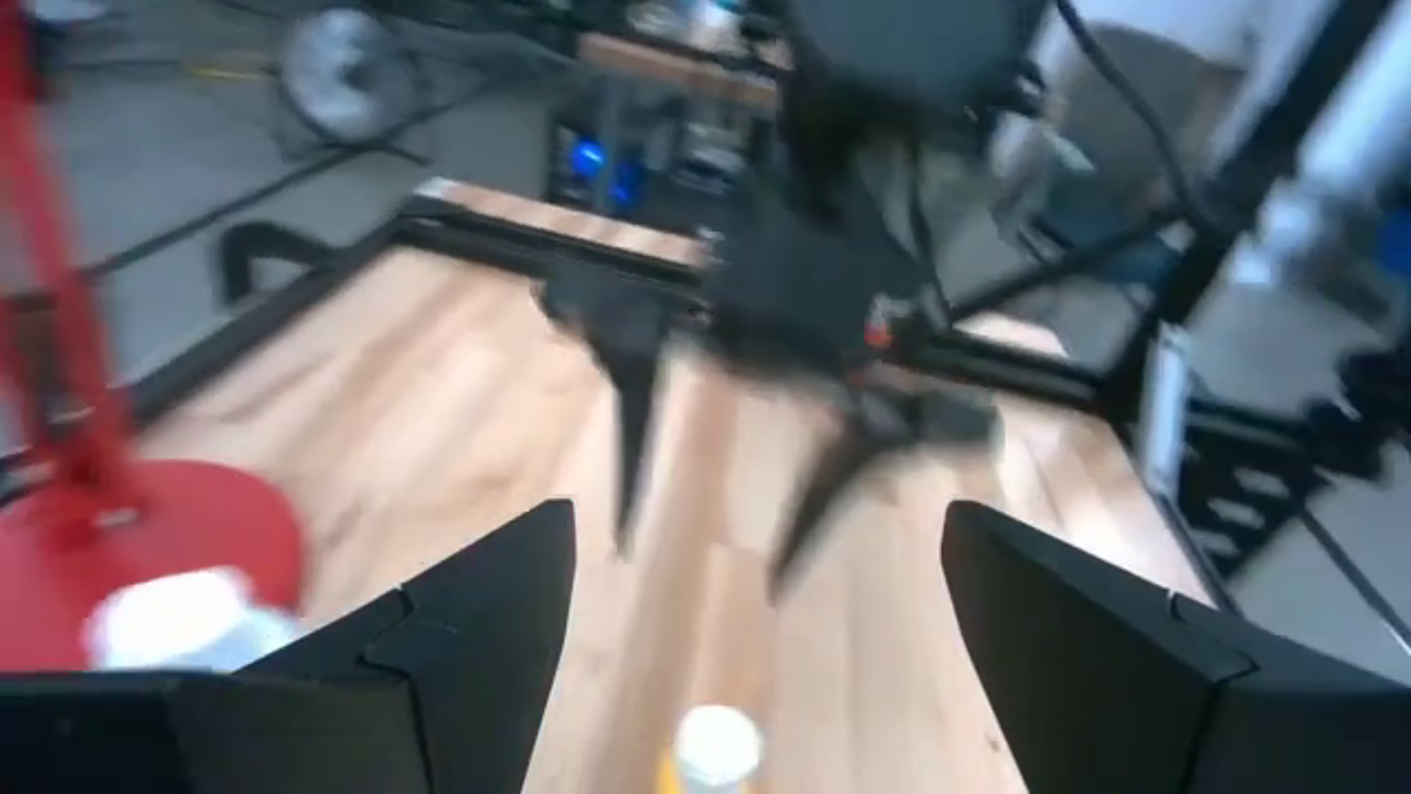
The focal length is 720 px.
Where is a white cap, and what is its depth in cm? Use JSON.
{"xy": [717, 735], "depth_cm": 24.5}
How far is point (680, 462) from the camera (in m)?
0.52
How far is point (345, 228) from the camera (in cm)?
251.7
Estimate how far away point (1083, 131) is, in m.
2.61
